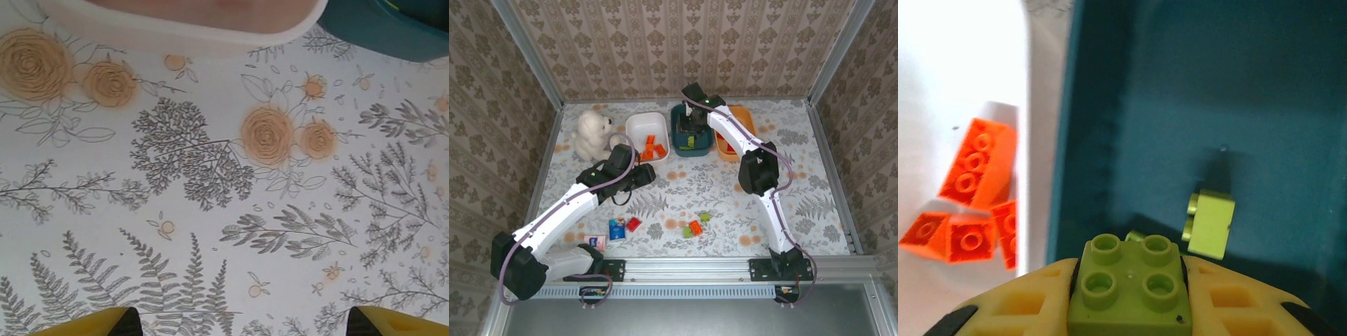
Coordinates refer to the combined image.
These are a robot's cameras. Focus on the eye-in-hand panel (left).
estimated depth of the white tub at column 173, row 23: 0.179 meters
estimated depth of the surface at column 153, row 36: 0.196 meters
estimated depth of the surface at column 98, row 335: 0.075 meters
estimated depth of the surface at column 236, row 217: 0.257 meters
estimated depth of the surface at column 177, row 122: 0.246 meters
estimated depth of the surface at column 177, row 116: 0.246 meters
